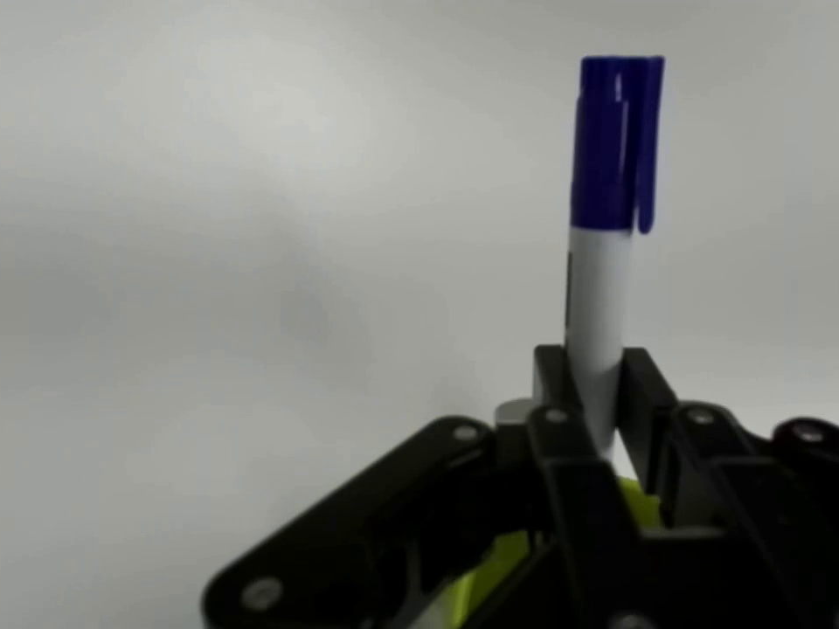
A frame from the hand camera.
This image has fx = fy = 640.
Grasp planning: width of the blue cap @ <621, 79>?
The estimated width of the blue cap @ <621, 79> is 0.7 inches.
